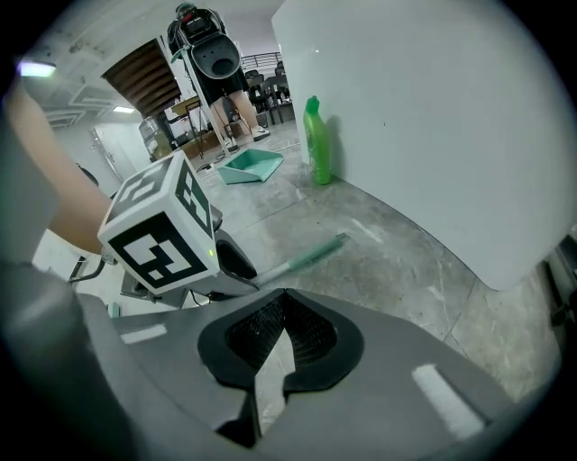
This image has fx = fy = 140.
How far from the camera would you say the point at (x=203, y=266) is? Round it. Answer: 9 centimeters from the camera.
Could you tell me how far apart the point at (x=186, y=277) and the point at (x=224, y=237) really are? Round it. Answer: Approximately 10 centimeters.
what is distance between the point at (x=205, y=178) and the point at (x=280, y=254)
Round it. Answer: Close to 75 centimeters.
